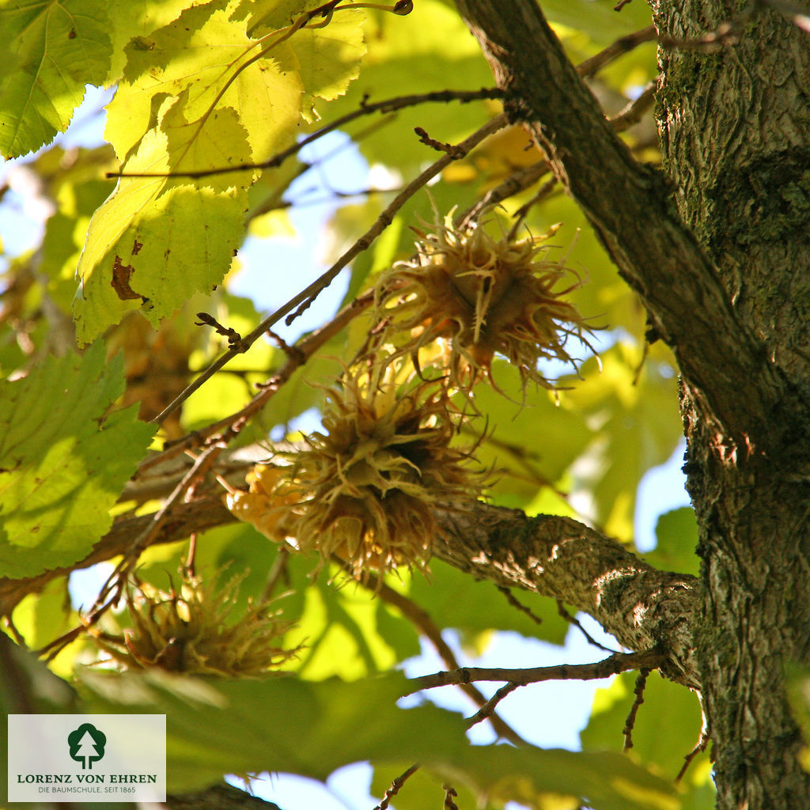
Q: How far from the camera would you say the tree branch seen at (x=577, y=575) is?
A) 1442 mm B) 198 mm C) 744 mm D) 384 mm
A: D
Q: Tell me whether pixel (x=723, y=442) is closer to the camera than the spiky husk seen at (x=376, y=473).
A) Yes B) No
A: A
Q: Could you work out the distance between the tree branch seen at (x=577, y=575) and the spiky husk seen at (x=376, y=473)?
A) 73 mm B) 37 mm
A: A
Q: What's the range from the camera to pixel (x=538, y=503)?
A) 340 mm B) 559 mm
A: B
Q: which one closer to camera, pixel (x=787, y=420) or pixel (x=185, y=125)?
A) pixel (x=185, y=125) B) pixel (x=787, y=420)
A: B
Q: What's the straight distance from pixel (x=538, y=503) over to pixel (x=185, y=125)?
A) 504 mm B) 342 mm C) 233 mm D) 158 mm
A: C
